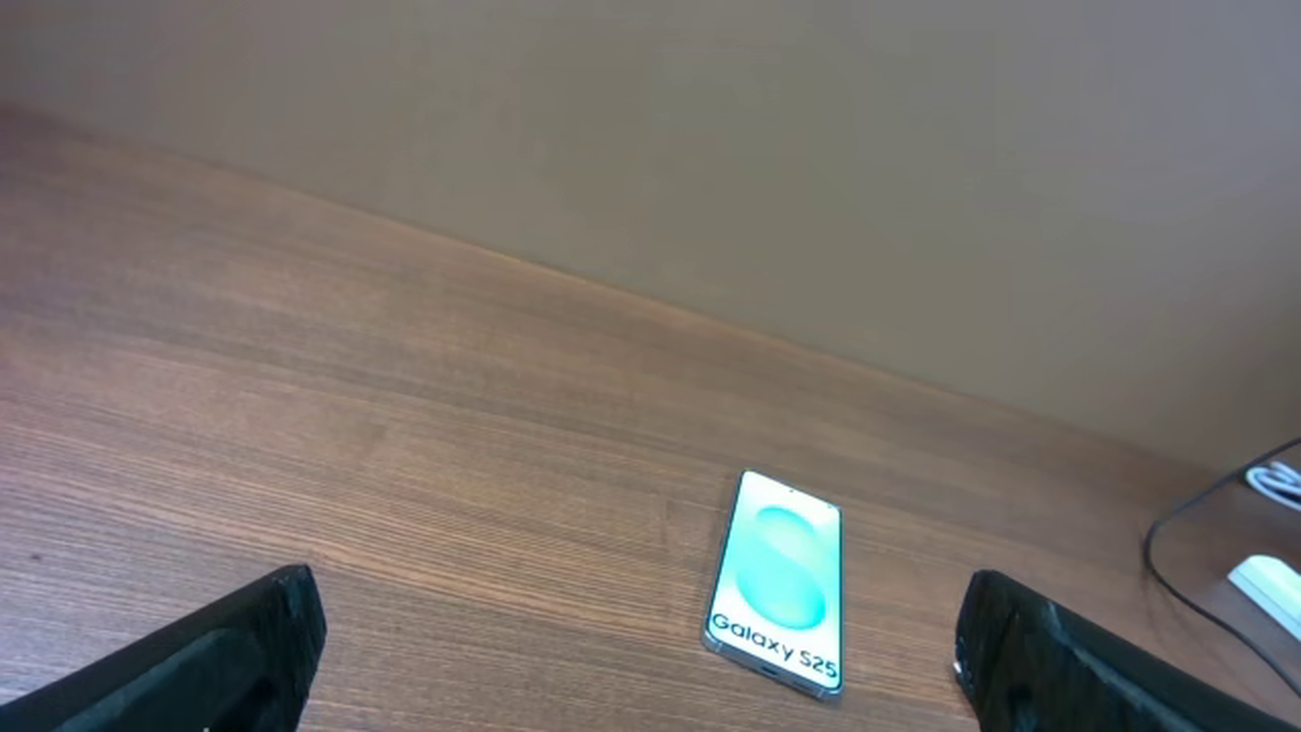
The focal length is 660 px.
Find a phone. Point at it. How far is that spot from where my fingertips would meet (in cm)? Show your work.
Where the fingertips would meet: pixel (645, 602), depth ≈ 9.5 cm
Phone: pixel (775, 613), depth ≈ 33.6 cm
Forward = object depth − fingertip depth = 33.6 − 9.5 = 24.1 cm
Right of the fingertips ≈ 6.4 cm
Down from the fingertips ≈ 9.1 cm
Distance = √(forward² + right² + down²) = √(24.1² + 6.4² + 9.1²) = 26.5 cm
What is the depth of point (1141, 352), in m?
0.666
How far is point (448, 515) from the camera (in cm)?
32.4
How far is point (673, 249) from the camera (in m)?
0.604
